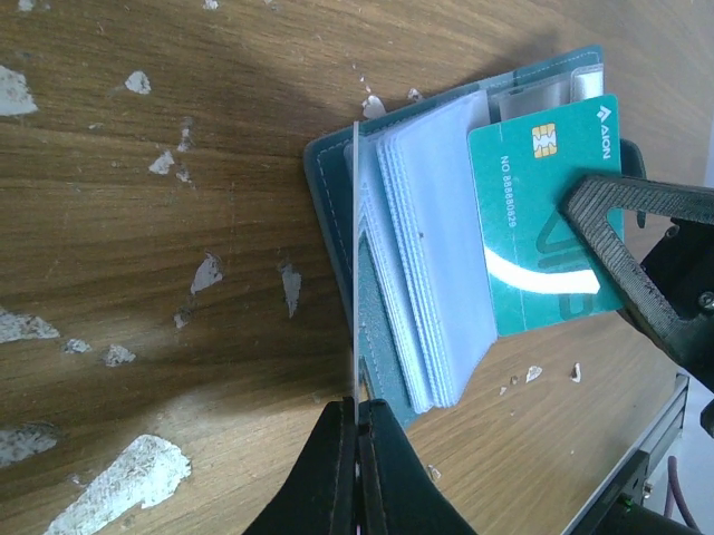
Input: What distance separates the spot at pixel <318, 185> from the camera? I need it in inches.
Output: About 4.5 inches
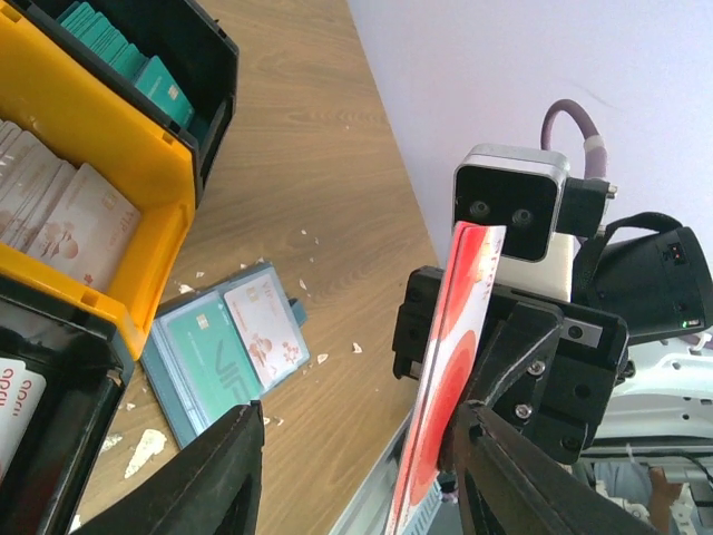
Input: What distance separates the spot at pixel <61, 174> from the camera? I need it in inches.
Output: About 10.4 inches
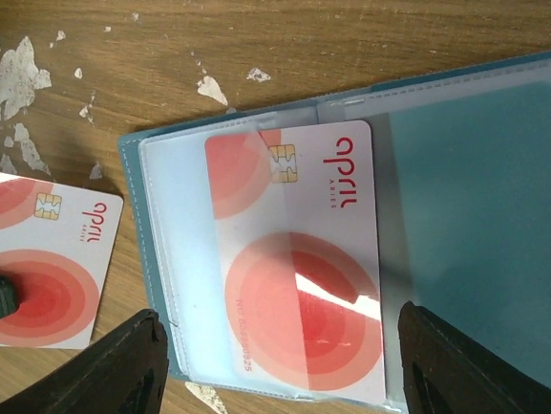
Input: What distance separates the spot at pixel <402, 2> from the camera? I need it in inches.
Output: About 3.9 inches
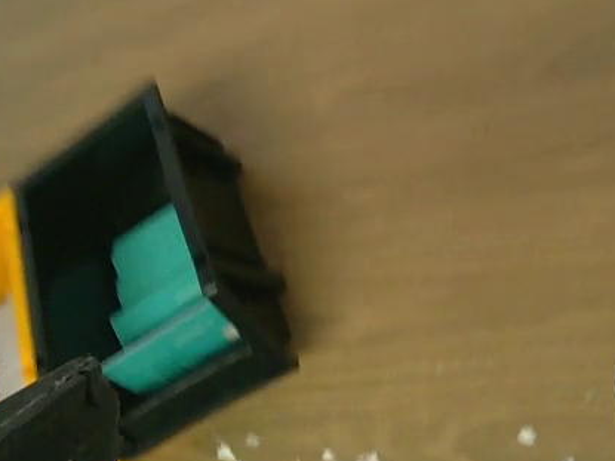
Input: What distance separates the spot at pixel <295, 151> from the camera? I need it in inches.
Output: About 14.8 inches
